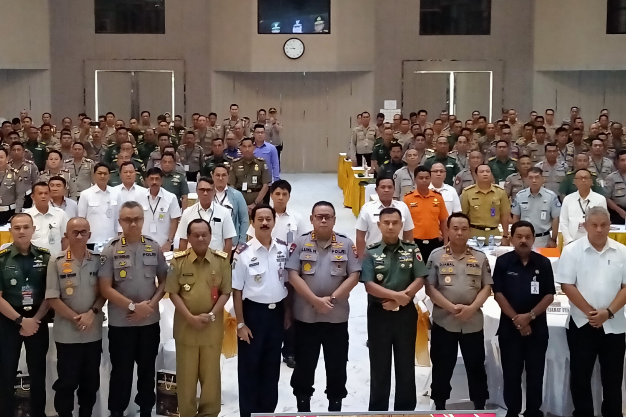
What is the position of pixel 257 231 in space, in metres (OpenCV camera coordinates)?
(-0.39, 0.16, 5.34)

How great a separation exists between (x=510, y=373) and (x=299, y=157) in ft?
49.4

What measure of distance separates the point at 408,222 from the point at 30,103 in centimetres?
1455

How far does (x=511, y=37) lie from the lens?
18953 millimetres

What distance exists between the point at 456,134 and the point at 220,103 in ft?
24.1

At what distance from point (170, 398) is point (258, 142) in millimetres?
5838

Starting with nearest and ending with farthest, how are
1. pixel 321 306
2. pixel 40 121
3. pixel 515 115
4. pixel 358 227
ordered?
pixel 321 306 → pixel 358 227 → pixel 515 115 → pixel 40 121

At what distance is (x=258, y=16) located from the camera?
18828mm

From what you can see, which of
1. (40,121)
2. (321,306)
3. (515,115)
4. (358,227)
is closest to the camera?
(321,306)

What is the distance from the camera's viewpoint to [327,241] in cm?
537

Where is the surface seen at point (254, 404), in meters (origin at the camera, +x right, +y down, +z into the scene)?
(-0.41, 1.40, 5.36)

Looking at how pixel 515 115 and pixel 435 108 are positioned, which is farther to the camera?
pixel 435 108

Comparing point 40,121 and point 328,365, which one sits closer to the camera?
point 328,365

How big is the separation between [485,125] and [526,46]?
461 cm

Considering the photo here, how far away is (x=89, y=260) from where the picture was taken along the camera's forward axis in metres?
5.26

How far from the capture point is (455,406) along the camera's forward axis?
19.1 feet

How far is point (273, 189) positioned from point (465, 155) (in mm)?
5851

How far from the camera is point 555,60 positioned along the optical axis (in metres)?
18.5

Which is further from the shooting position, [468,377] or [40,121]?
[40,121]

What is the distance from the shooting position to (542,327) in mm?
5289

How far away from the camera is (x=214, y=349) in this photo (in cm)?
525

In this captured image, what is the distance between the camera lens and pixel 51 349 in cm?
547

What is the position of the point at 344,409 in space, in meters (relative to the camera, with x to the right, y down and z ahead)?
(0.25, 1.57, 5.87)
